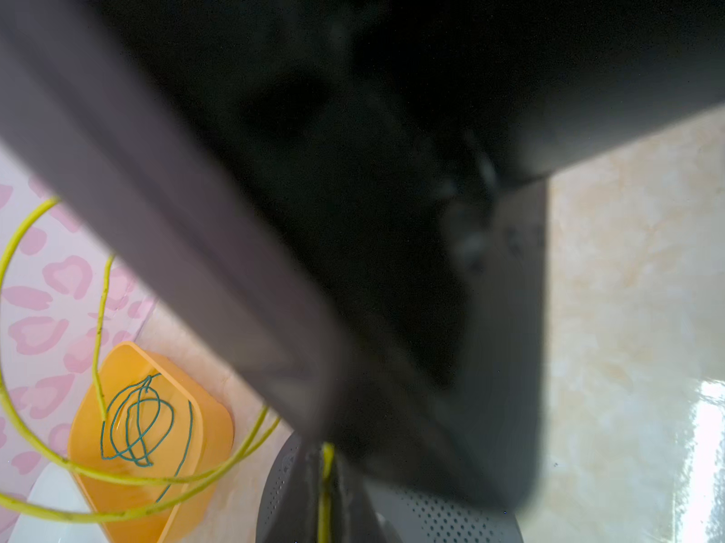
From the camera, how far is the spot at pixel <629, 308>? Somewhere near 27.9 centimetres.
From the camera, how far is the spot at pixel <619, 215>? Somewhere near 30.5 centimetres.
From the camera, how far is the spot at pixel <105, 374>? Somewhere near 39.8 centimetres.
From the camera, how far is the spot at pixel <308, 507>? Somewhere near 6.3 centimetres.
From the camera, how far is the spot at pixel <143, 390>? Somewhere near 42.5 centimetres.
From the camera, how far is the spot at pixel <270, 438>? Somewhere near 34.1 centimetres.
